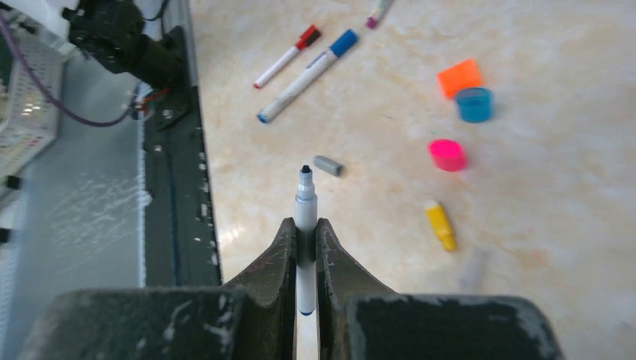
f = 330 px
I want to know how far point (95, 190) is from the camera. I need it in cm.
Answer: It's roughly 52.8cm from the lens.
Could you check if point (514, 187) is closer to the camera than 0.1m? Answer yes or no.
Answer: No
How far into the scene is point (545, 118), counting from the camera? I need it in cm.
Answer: Depth: 24.4cm.
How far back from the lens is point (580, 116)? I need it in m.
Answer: It's about 0.234m away.
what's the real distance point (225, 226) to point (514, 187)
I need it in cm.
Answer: About 29.0cm apart.
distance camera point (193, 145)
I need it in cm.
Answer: About 44.3cm from the camera.
